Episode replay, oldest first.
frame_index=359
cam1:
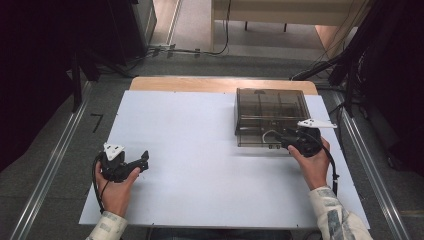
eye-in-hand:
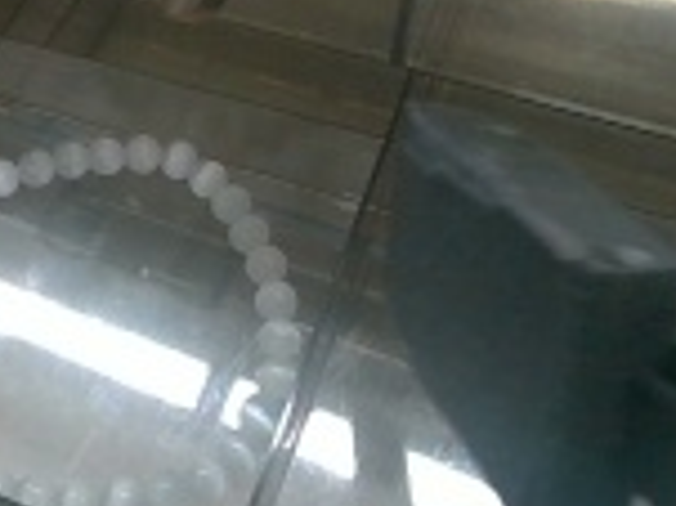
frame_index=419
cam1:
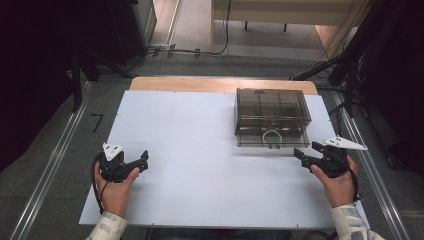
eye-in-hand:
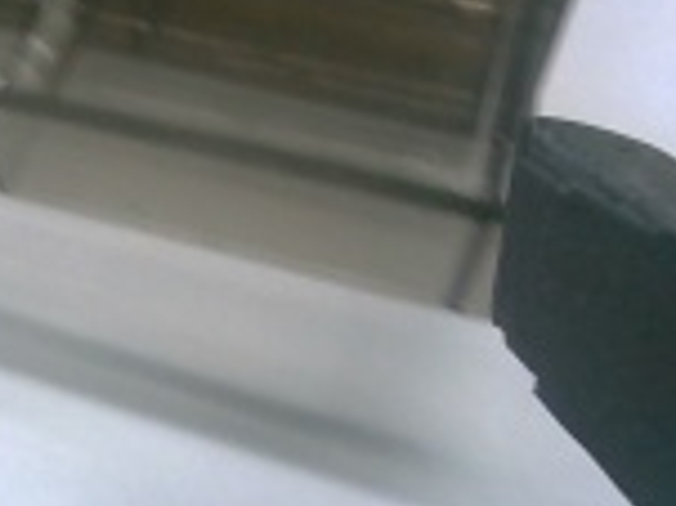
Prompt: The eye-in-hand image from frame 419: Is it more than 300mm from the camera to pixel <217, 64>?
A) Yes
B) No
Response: B

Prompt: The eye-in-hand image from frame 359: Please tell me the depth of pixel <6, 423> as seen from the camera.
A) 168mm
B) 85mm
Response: A

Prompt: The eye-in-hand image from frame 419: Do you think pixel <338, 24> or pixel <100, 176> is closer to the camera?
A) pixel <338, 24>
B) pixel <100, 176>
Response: B

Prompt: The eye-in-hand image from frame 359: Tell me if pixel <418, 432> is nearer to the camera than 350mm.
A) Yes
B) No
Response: A

